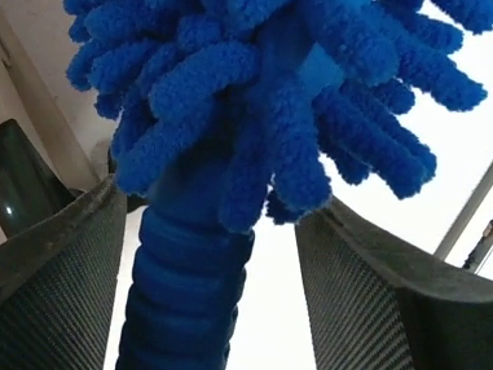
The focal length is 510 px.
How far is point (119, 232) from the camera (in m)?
0.145
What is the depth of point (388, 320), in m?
0.072
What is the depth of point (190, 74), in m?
0.071
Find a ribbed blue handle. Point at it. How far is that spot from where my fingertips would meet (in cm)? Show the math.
Where the fingertips would meet: pixel (207, 187), depth ~ 14.9 cm
Ribbed blue handle: pixel (189, 265), depth ~ 9.0 cm
Ahead = object depth - fingertip depth = 9.0 - 14.9 = -5.9 cm
Right of the fingertips ~ -0.3 cm
Down from the fingertips ~ 0.7 cm
Distance = sqrt(ahead**2 + right**2 + down**2) = sqrt((-5.9)**2 + (-0.3)**2 + 0.7**2) = 5.9 cm
